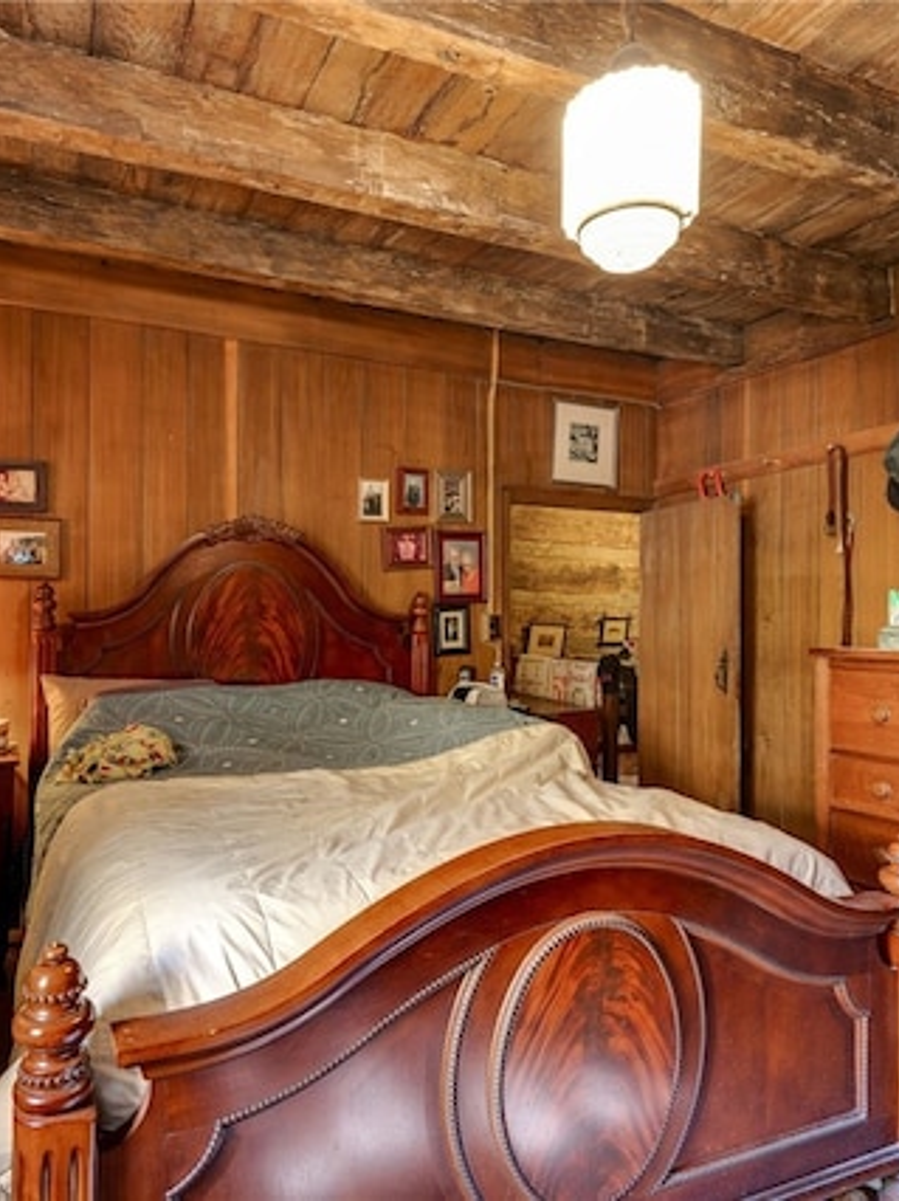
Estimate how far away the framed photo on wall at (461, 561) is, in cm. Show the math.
Endpoints: (461, 531), (461, 601)
True size ≈ 33.8 cm
Size in the image = 601 - 531 = 70 px
Focal length ≈ 830 px
Depth = focal length · true size / size in the image = 830 · 33.8 / 70 = 400.8 cm
